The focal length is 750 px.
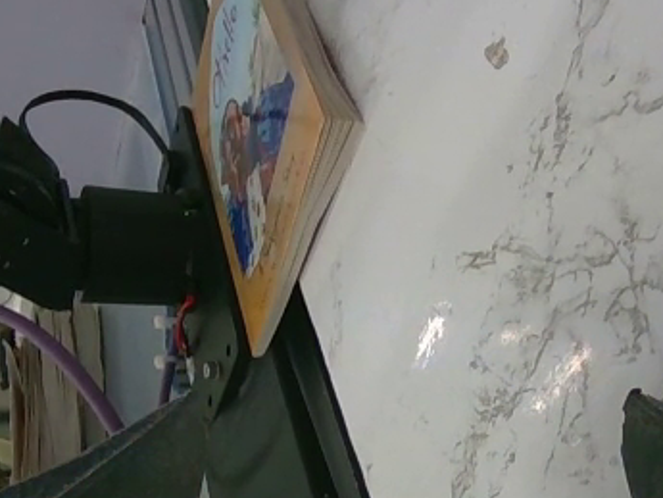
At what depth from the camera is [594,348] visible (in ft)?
0.516

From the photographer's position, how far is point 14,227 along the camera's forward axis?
0.360 meters

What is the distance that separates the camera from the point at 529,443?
175mm

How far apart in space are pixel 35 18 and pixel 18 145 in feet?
1.089

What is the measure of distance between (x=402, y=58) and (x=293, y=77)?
0.070 metres

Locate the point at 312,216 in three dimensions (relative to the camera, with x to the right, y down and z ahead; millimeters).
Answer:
(-7, -12, 298)

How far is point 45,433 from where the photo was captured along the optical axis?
0.703m

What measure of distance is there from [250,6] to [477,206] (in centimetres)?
20.6

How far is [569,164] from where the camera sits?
170 mm

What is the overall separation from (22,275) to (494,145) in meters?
0.256

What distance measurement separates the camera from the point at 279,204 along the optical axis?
319 mm

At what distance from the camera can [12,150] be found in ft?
1.197

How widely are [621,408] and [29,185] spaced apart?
0.964ft

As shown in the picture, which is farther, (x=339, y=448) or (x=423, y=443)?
(x=339, y=448)

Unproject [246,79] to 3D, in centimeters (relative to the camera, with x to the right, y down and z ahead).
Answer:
(-3.9, -7.9, 36.9)

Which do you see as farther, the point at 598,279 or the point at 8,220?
the point at 8,220

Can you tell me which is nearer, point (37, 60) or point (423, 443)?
point (423, 443)

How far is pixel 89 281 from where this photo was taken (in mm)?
389

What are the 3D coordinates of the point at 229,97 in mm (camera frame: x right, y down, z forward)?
(-50, -76, 397)

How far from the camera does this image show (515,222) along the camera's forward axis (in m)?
0.186

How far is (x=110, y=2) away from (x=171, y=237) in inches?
13.53

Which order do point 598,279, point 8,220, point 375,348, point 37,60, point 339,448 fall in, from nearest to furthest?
point 598,279 < point 375,348 < point 339,448 < point 8,220 < point 37,60

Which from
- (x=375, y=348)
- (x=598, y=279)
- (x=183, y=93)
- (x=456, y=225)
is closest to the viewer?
(x=598, y=279)
